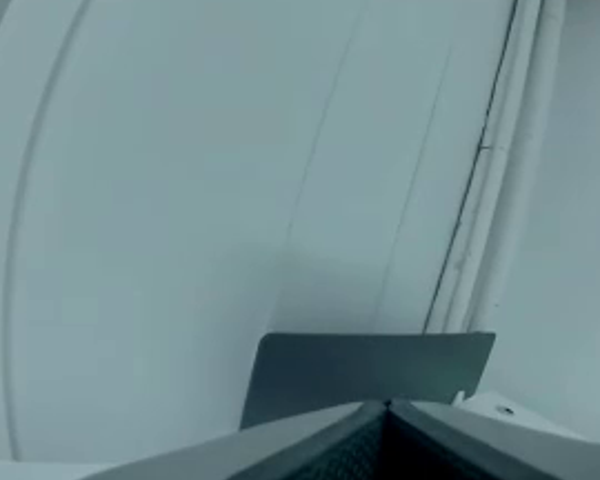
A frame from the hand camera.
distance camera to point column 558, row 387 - 80.7cm
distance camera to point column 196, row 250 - 59.1cm
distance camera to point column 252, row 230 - 64.2cm
